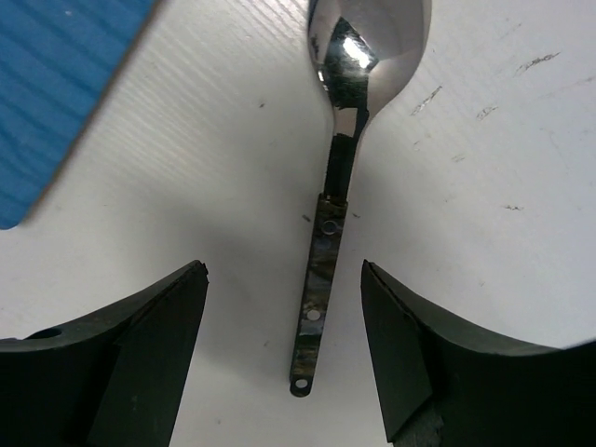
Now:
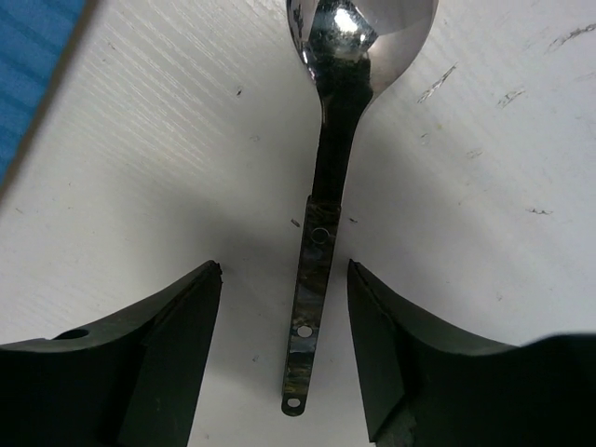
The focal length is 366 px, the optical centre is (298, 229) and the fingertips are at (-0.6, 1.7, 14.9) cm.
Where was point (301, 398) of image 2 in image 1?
[308, 378]
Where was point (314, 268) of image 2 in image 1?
[323, 257]
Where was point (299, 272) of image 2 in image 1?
[310, 260]
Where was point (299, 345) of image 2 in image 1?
[308, 327]
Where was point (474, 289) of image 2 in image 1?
[460, 276]
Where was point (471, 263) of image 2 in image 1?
[457, 252]
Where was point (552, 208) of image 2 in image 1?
[523, 204]
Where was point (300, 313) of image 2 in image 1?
[310, 298]
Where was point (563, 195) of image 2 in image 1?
[532, 193]
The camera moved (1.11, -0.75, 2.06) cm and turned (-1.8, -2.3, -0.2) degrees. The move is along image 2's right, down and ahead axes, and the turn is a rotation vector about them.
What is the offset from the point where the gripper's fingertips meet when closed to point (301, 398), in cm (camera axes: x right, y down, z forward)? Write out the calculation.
Same point in image 1: (308, 378)
Lens distortion: small
With the camera's turn undone = (308, 378) rotated by (1.8, 2.3, 0.2) degrees = (322, 365)
Shift in y = 365 - 398 = -33 px
Pixels from centre = 365 - 229 = 136 px
Depth = (focal length · move down - pixels from centre · move ahead) / shift = (366 · (-0.75) - 136 · 2.06) / (-33) = (-274.5 - 280.16) / (-33) = -554.66 / (-33) = 16.8 cm
Right of the camera = (x - centre x) · depth / focal length = (301 - 298) · 16.8 / 366 = 0.1 cm
Down from the camera = (y - centre y) · depth / focal length = (398 - 229) · 16.8 / 366 = 7.8 cm
Offset = (right, down, depth) - fingertips = (0.1, 7.8, 16.8) - (-0.6, 1.7, 14.9) = (0.7, 6.1, 1.9) cm
Between the fingers? no
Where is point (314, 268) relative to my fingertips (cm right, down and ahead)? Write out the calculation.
Same point in image 1: (323, 257)
Lens distortion: small
With the camera's turn undone = (323, 257) rotated by (1.8, 2.3, 0.2) degrees = (338, 246)
Shift in x = 338 - 314 = 24 px
Pixels from centre = 338 - 298 = 40 px
Depth = (focal length · move right - pixels from centre · move ahead) / shift = (366 · 1.11 - 40 · 2.06) / 24 = (406.26 - 82.4) / 24 = 323.86 / 24 = 13.5 cm
Right of the camera = (x - centre x) · depth / focal length = (314 - 298) · 13.5 / 366 = 0.6 cm
Down from the camera = (y - centre y) · depth / focal length = (268 - 229) · 13.5 / 366 = 1.4 cm
Offset = (right, down, depth) - fingertips = (0.6, 1.4, 13.5) - (-0.6, 1.7, 14.9) = (1.2, -0.3, -1.4) cm
Between the fingers? maybe
